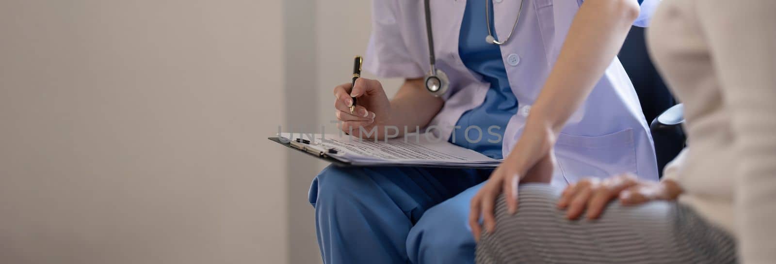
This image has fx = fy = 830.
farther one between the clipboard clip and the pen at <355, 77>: The pen
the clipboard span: 299 millimeters
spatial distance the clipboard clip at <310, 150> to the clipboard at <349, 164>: 92 millimeters
